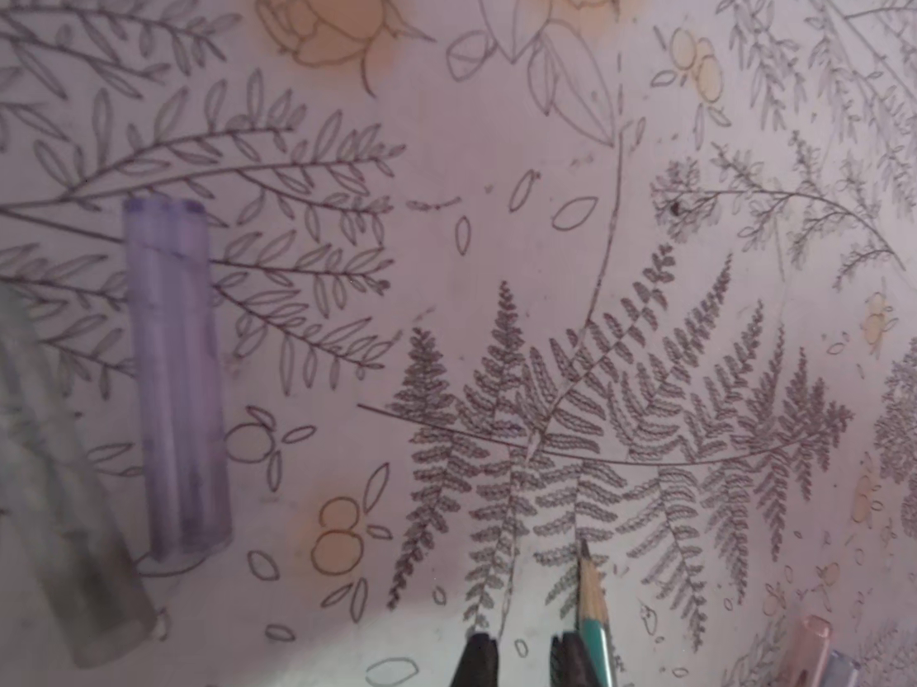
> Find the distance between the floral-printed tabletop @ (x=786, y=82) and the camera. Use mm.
Around 141 mm.
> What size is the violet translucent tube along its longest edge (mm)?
close to 49 mm
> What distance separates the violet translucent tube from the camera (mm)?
Somewhere near 78 mm.
